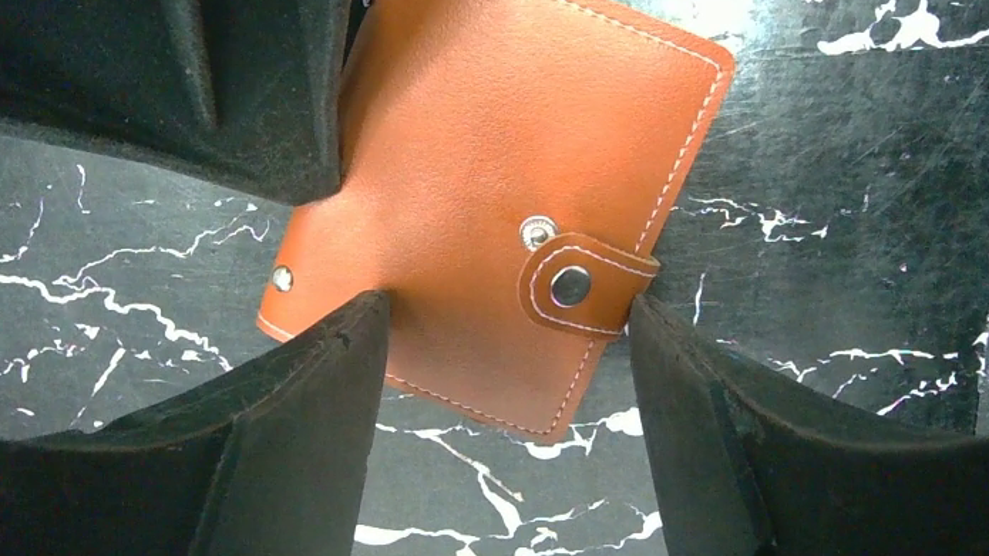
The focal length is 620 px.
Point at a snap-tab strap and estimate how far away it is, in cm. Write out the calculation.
Location: (582, 279)
Opposite edges: (569, 331), (599, 242)
Size in pixels = √((599 - 569)² + (331 - 242)²) = 94 px
Actual size ≈ 2.3 cm
Depth = focal length × actual size / size in pixels = 620 × 2.3 / 94 = 15.2 cm
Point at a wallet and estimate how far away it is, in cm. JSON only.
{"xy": [528, 101], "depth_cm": 13.8}
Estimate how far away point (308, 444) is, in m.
0.093
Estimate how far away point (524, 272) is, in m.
0.146
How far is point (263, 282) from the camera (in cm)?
16.4
